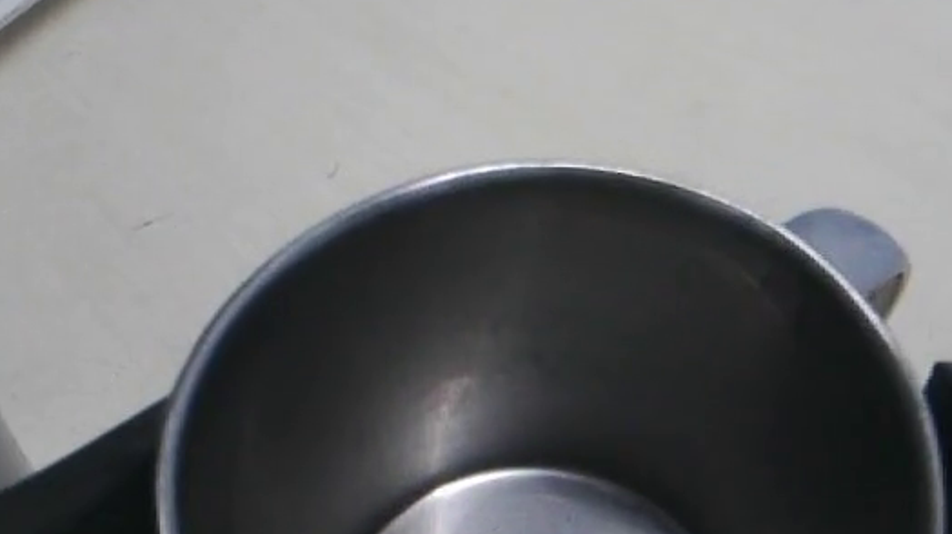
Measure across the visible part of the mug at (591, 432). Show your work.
Real size ≈ 8.1 cm
Endpoints: (164, 432), (931, 432)
Apparent size = 931 − 164 = 767 px
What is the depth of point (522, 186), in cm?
12.1
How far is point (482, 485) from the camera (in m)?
0.135
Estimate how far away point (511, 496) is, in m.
0.134
